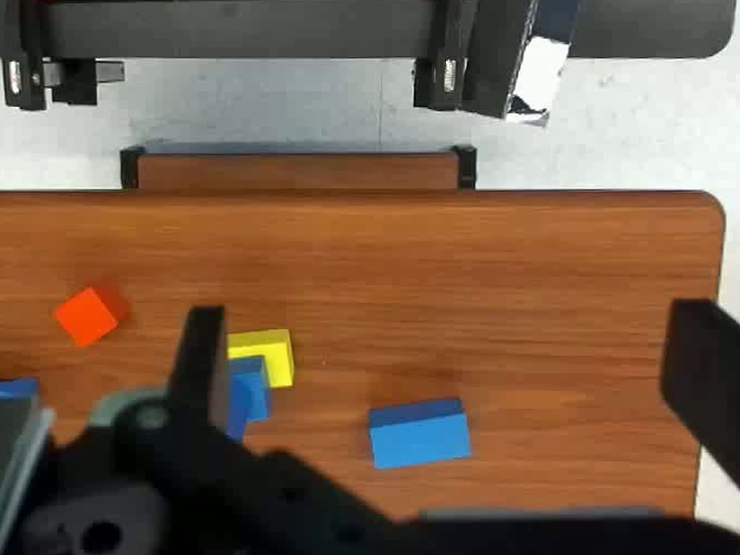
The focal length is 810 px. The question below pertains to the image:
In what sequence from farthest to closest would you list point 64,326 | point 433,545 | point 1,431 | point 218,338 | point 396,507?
point 396,507 → point 64,326 → point 218,338 → point 1,431 → point 433,545

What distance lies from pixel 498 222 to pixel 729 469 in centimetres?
36.3

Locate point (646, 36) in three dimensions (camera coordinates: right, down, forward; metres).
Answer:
(0.170, -0.149, 0.507)

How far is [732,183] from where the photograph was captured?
1.258 meters

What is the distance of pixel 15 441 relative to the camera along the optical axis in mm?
103

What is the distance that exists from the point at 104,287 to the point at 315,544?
438 mm

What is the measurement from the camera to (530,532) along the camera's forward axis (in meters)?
0.096

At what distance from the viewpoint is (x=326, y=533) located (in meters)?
0.085

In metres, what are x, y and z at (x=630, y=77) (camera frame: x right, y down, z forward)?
(0.382, -0.296, 1.211)

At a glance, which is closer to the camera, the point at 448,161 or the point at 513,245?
the point at 513,245

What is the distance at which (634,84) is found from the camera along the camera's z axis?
121.4cm

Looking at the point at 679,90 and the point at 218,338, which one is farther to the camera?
the point at 679,90

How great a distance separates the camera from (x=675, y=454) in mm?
543

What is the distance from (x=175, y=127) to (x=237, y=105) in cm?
10.2

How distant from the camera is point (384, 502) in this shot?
21.72 inches

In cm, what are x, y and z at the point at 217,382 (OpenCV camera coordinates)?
(-2.5, 1.7, 13.2)

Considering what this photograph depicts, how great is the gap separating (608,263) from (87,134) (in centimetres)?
94.6

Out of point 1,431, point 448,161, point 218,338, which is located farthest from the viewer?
point 448,161

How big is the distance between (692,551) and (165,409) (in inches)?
2.72

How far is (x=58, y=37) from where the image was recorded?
49.8 centimetres

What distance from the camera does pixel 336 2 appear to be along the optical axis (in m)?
0.496

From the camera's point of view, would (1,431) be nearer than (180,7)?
Yes

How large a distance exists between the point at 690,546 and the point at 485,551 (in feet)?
0.077
